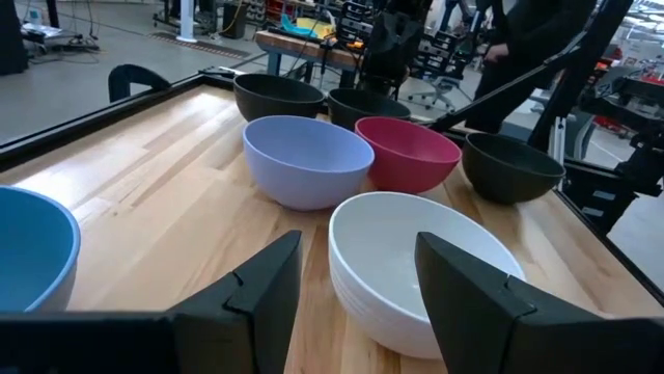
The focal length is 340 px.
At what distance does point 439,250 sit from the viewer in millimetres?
90

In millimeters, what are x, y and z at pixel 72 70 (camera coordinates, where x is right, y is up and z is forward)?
(-2440, 1113, 3093)

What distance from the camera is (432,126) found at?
715 mm

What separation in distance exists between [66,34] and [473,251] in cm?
474.8

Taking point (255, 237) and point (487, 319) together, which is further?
point (255, 237)

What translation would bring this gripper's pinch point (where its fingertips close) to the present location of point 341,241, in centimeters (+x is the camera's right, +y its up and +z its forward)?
(-0.4, -2.5, 17.6)

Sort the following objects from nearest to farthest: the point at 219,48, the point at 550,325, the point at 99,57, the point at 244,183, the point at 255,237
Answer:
the point at 550,325
the point at 255,237
the point at 244,183
the point at 99,57
the point at 219,48

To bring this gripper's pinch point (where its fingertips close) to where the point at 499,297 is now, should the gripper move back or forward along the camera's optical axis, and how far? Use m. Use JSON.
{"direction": "back", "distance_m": 0.044}

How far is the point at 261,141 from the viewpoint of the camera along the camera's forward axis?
0.412 meters

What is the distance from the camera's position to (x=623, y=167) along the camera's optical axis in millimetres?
746

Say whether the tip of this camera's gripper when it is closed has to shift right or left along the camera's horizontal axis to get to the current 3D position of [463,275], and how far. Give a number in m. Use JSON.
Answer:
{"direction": "right", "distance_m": 0.019}

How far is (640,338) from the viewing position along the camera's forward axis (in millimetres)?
38

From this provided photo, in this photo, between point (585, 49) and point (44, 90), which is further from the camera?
point (44, 90)

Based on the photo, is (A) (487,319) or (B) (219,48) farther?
(B) (219,48)

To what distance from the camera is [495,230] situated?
1.480 ft

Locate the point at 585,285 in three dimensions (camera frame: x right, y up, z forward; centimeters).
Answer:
(29.1, -11.0, 38.5)

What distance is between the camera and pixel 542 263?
1.327 feet

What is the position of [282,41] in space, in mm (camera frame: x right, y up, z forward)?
(-255, 737, 1659)

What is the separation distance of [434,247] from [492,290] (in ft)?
0.082

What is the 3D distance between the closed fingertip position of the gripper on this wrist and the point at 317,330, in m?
0.172

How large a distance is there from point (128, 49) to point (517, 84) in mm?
4435

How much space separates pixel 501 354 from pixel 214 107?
2.098 ft

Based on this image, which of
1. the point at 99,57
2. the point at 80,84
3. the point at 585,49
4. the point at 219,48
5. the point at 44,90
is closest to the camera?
the point at 585,49

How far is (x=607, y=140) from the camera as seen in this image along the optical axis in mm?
3760

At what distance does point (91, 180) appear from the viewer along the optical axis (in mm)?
356

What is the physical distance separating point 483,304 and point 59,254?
248mm
